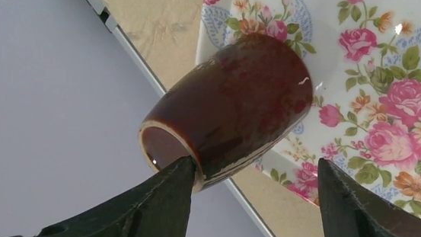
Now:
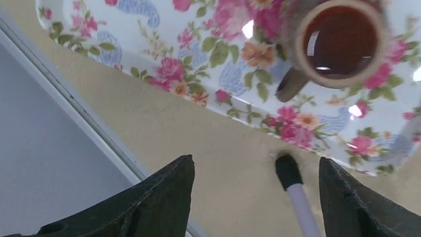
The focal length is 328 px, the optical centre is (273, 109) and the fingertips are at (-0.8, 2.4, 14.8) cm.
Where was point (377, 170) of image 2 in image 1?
out of view
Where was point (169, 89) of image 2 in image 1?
[307, 199]
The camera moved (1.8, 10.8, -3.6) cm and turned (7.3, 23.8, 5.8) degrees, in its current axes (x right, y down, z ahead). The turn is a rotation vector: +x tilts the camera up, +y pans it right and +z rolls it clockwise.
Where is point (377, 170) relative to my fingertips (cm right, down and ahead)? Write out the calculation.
Match in image 1: out of view, so can't triangulate
Depth by eye ~ 25.9 cm
Right of the camera = (x - centre x) * depth / focal length = (377 - 273) * 25.9 / 328 = 8.2 cm
Down from the camera = (y - centre y) * depth / focal length = (170 - 109) * 25.9 / 328 = 4.8 cm
Offset = (right, down, depth) - fingertips = (8.2, 4.8, 25.9) - (-0.8, 2.4, 14.8) = (9.0, 2.4, 11.1) cm
Between the fingers? no
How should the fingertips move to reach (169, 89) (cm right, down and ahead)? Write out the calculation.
Match in image 1: (307, 199)
Lens distortion: small
Corrected for the turn = (307, 199) rotated by (-7.3, -23.8, -5.8) degrees = (178, 254)
Shift in y = 254 - 89 = 165 px
Pixels from centre = 254 - 109 = 145 px
Depth = (focal length * move down - pixels from centre * move ahead) / shift = (328 * 10.8 - 145 * (-3.6)) / 165 = (3542.4 - (-522)) / 165 = 4064.4 / 165 = 24.6 cm
Right of the camera = (x - centre x) * depth / focal length = (169 - 273) * 24.6 / 328 = -7.8 cm
Down from the camera = (y - centre y) * depth / focal length = (89 - 109) * 24.6 / 328 = -1.5 cm
Offset = (right, down, depth) - fingertips = (-7.8, -1.5, 24.6) - (-0.8, 2.4, 14.8) = (-7.0, -3.9, 9.8) cm
Between the fingers? no
